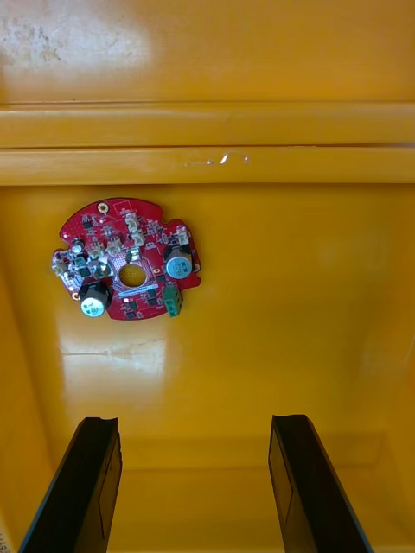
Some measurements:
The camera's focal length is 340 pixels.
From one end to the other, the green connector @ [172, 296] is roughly 2 cm.
